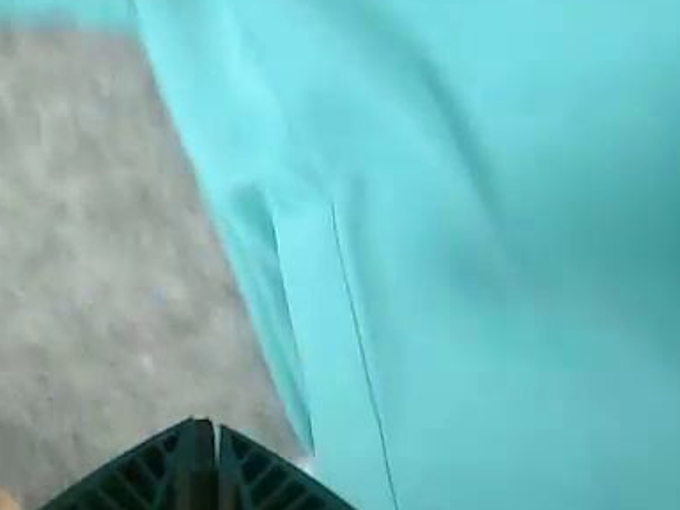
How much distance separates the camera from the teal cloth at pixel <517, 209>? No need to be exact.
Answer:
Approximately 19 cm.
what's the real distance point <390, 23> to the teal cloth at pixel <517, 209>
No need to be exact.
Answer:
Approximately 5 cm.
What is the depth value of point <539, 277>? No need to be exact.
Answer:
Approximately 20 cm.
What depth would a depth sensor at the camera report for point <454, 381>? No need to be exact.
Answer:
Approximately 21 cm.
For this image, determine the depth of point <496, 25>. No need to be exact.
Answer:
Approximately 17 cm.
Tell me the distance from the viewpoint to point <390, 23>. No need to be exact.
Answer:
Approximately 17 cm.
